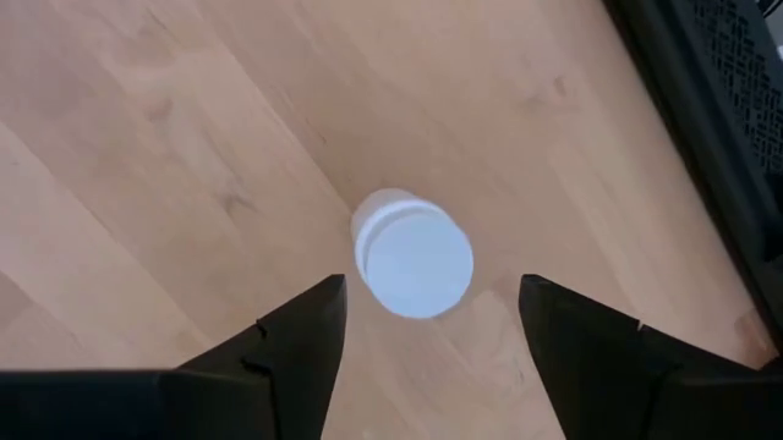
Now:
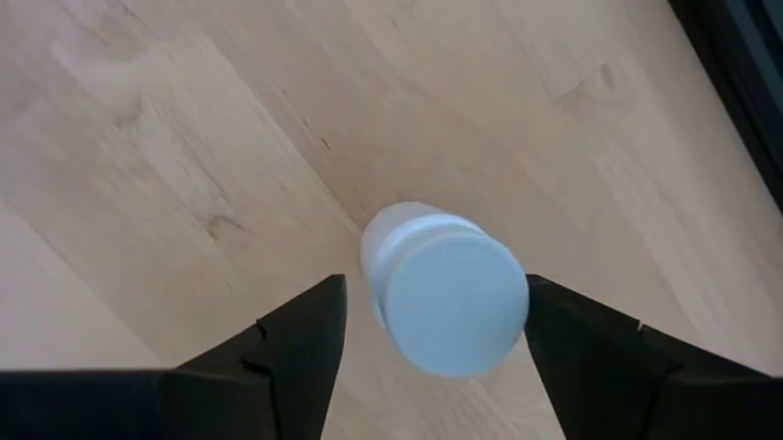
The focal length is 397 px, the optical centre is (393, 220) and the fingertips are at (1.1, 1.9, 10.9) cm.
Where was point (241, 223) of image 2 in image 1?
[252, 203]
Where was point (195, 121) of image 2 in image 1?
[213, 117]
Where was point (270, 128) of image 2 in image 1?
[277, 124]
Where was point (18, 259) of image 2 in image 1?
[71, 229]
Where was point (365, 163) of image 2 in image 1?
[355, 155]
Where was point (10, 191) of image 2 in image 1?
[64, 172]
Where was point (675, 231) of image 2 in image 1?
[616, 219]
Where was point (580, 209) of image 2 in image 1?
[535, 199]
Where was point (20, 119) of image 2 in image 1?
[73, 113]
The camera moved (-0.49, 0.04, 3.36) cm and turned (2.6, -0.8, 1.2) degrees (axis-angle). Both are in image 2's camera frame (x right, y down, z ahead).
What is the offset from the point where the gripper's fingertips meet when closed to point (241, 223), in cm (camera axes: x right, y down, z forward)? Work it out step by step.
Same point in image 1: (252, 203)
Lens distortion: small
Corrected for the turn = (252, 203) rotated by (-2.6, 0.8, -1.2) degrees = (258, 224)
Disparity in x = 258 - 241 = 17 px
Pixels from centre = 258 - 393 = -135 px
Depth = (focal length × move right - pixels from centre × move ahead) / disparity = (397 × (-0.49) - (-135) × 3.36) / 17 = (-194.53 - (-453.6)) / 17 = 259.07 / 17 = 15.2 cm
Right of the camera = (x - centre x) × depth / focal length = (241 - 393) × 15.2 / 397 = -5.8 cm
Down from the camera = (y - centre y) × depth / focal length = (223 - 220) × 15.2 / 397 = 0.1 cm
From the fingertips = (right, down, depth) - fingertips = (-5.8, 0.1, 15.2) - (1.1, 1.9, 10.9) = (-6.9, -1.8, 4.3) cm
Would the fingertips close on that exact spot? no
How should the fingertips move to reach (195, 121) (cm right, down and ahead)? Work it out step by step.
Same point in image 1: (213, 117)
Lens distortion: small
Corrected for the turn = (213, 117) rotated by (-2.6, 0.8, -1.2) degrees = (220, 140)
Disparity in x = 220 - 195 = 25 px
Pixels from centre = 220 - 393 = -173 px
Depth = (focal length × move right - pixels from centre × move ahead) / disparity = (397 × (-0.49) - (-173) × 3.36) / 25 = (-194.53 - (-581.28)) / 25 = 386.75 / 25 = 15.5 cm
Right of the camera = (x - centre x) × depth / focal length = (195 - 393) × 15.5 / 397 = -7.7 cm
Down from the camera = (y - centre y) × depth / focal length = (121 - 220) × 15.5 / 397 = -3.9 cm
From the fingertips = (right, down, depth) - fingertips = (-7.7, -3.9, 15.5) - (1.1, 1.9, 10.9) = (-8.8, -5.8, 4.6) cm
Would the fingertips close on that exact spot? no
